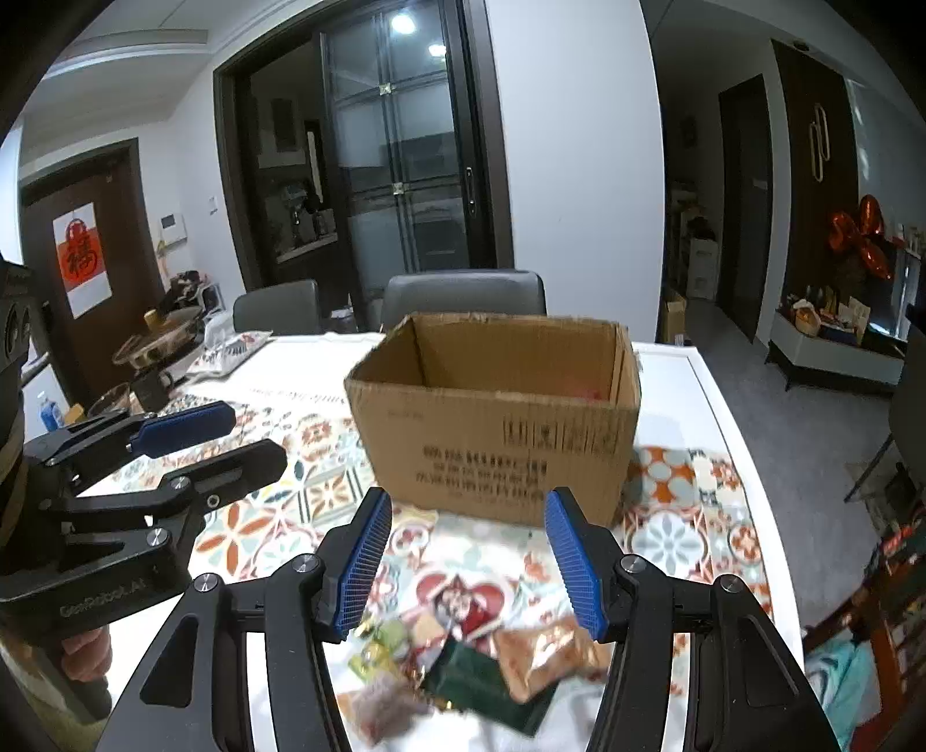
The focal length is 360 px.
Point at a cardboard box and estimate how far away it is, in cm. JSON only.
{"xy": [477, 413], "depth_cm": 25.6}
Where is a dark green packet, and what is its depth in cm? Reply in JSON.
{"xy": [464, 677], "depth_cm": 19.2}
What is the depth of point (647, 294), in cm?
126.4
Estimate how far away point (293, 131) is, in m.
2.040
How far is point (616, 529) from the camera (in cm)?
30.8
